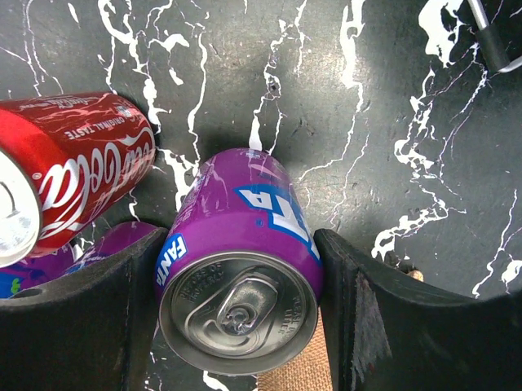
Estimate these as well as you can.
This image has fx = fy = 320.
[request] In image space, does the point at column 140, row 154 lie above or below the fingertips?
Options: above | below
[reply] above
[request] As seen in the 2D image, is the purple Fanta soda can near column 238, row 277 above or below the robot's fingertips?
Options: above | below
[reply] below
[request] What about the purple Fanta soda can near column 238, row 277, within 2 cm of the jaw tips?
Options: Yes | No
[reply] No
